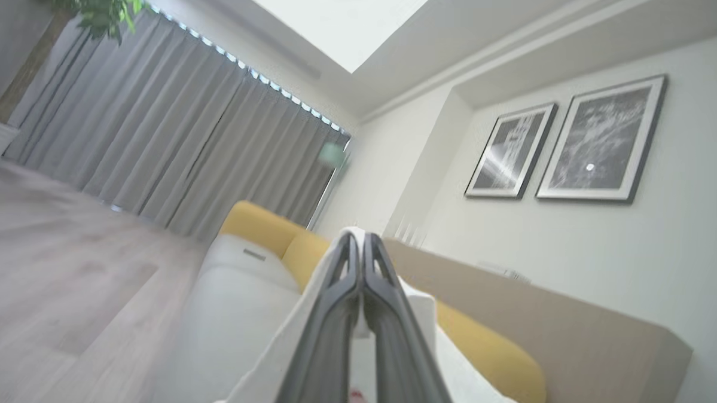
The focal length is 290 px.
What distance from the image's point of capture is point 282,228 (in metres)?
2.818

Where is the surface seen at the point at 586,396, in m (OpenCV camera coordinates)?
(0.618, 0.526, 0.732)

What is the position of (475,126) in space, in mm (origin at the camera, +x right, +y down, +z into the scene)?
(900, -579, 2281)

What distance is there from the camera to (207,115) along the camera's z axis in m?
3.364

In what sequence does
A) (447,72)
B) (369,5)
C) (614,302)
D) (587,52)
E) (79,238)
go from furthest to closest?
1. (447,72)
2. (369,5)
3. (79,238)
4. (587,52)
5. (614,302)

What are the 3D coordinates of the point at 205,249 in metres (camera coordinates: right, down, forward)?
(-1.608, 0.500, 3.025)

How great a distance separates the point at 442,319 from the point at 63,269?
5.797ft

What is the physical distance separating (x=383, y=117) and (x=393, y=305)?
344.3cm

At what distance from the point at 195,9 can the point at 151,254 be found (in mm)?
2787

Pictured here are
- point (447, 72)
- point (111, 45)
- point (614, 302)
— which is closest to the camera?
point (614, 302)

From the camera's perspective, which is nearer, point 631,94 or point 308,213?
point 631,94

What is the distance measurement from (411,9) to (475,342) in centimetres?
214.1

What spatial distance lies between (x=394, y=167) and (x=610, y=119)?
1.416m

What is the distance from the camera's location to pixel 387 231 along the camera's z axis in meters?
2.091

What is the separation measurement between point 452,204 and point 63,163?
12.281ft

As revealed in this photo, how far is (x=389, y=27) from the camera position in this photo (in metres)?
2.310

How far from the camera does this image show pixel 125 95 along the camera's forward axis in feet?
9.995

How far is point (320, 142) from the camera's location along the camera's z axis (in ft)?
12.836

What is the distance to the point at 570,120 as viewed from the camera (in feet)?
5.141

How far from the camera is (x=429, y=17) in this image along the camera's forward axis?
2.225 metres

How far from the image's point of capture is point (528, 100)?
75.63 inches

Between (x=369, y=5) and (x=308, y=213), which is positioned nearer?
(x=369, y=5)

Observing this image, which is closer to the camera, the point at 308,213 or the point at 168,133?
the point at 168,133
